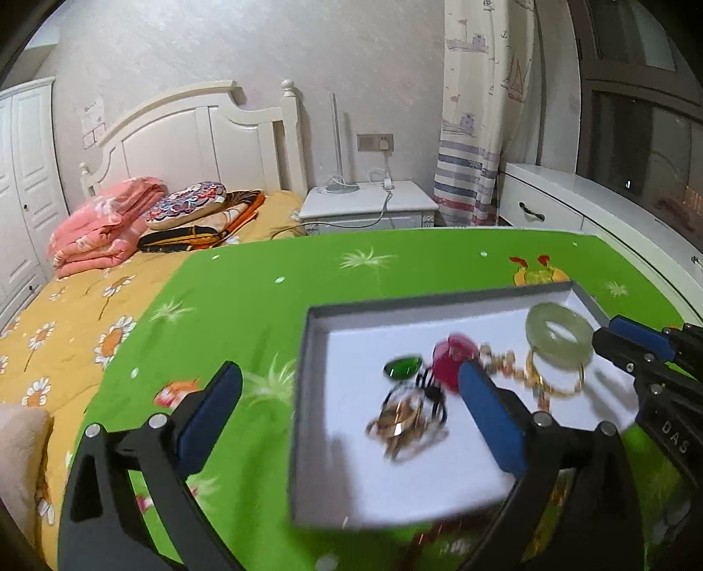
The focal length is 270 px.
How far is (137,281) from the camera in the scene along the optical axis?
0.705 meters

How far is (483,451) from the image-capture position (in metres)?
0.141

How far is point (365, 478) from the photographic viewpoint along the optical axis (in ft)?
0.453

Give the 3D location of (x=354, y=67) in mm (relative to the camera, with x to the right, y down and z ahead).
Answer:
(20, -1031, 954)

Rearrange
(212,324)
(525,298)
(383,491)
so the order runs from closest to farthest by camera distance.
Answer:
(383,491) → (525,298) → (212,324)

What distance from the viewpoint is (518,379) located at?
0.588ft

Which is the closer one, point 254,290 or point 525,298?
point 525,298

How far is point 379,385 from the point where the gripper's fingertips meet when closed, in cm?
7.9

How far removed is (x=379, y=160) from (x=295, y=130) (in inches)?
17.29

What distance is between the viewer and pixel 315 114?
108.8 centimetres

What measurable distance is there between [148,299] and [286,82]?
1068mm

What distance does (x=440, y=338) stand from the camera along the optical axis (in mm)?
227

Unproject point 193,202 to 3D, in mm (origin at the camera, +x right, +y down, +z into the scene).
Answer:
(-596, -331, 874)

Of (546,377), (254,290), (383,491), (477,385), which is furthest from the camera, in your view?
(254,290)

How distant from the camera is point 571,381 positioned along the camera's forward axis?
0.166m

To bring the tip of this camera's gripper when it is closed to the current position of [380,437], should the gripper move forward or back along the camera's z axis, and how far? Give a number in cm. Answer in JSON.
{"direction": "forward", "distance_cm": 2.5}

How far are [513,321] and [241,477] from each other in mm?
269

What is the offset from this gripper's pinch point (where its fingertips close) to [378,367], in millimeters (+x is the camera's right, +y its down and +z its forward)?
(23, 28, 79)

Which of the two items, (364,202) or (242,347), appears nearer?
(242,347)

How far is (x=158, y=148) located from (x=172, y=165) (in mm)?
148

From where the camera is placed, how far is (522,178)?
0.662 m

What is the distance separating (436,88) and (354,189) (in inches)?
26.82

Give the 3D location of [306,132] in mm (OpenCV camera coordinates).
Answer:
(-209, -750, 1139)

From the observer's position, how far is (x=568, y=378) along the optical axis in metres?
0.170

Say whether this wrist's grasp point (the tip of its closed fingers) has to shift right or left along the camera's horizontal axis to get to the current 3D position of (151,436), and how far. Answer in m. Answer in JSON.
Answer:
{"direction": "left", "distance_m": 0.059}

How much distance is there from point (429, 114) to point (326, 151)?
54.6 centimetres
